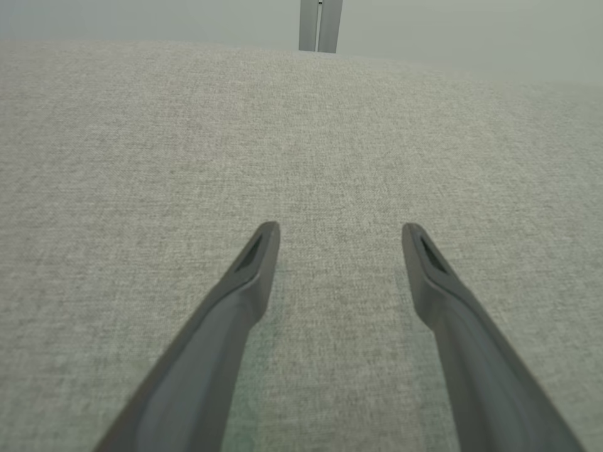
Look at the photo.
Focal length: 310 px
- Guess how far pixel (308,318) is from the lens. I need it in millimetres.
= 104
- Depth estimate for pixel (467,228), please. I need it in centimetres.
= 13.2
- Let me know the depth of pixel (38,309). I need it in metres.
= 0.103
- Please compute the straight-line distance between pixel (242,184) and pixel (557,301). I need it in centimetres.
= 14.0
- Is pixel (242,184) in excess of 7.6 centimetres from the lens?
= Yep.
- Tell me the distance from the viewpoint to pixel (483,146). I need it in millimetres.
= 176
